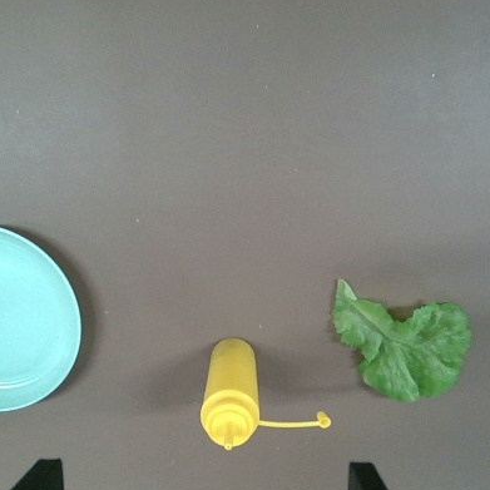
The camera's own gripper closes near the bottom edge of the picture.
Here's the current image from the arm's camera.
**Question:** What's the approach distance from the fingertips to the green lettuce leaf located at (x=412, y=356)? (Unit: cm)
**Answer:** Looks like 34.6 centimeters.

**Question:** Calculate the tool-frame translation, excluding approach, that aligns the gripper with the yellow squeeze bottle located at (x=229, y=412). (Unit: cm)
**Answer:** Move the gripper 0.3 centimeters to the right and 5.5 centimeters down.

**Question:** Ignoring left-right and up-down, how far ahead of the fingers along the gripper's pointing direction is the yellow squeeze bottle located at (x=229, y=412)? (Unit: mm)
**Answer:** The yellow squeeze bottle located at (x=229, y=412): 209 millimeters.

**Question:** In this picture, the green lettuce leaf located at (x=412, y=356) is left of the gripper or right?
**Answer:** The green lettuce leaf located at (x=412, y=356)? right.

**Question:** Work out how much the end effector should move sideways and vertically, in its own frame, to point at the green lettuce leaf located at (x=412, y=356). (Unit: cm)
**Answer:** Aligning the claw with the green lettuce leaf located at (x=412, y=356) in the tool frame takes 19.5 centimeters to the right and 4.4 centimeters down.

